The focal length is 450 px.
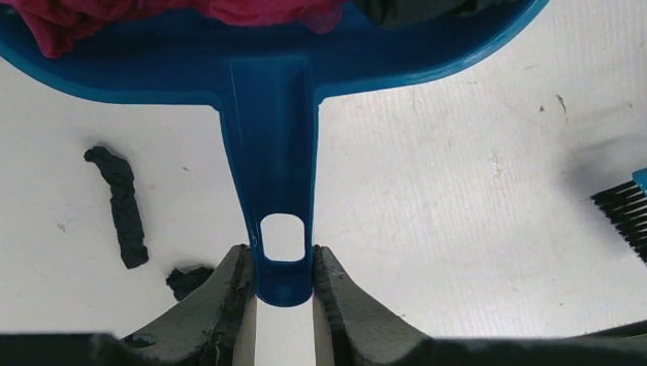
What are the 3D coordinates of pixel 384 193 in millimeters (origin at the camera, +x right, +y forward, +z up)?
(53, 401, -9)

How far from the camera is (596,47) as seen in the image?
1.224 feet

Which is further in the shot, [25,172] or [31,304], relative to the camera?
[31,304]

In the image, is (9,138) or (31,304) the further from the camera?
(31,304)

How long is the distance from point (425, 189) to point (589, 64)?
16.2 cm

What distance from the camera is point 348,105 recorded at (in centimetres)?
37.8

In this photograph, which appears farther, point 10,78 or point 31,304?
point 31,304

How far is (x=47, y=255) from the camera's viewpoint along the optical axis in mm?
406

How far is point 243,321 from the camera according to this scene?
99 mm

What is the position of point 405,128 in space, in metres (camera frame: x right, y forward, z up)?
(0.068, 0.385, 0.046)

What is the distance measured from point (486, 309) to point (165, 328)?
416 mm

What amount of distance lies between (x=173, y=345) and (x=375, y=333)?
0.034 m

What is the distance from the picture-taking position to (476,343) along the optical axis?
0.034 metres

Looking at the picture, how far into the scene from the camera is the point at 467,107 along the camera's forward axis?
15.06 inches

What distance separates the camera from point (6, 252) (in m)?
0.404

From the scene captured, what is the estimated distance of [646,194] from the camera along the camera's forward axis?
34.6 centimetres

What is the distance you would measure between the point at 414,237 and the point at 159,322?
1.159 ft

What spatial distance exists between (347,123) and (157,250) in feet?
0.689

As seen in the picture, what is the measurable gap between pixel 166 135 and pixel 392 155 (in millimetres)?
195

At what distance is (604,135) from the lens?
1.291ft

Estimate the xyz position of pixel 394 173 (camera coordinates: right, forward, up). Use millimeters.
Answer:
(61, 396, 8)
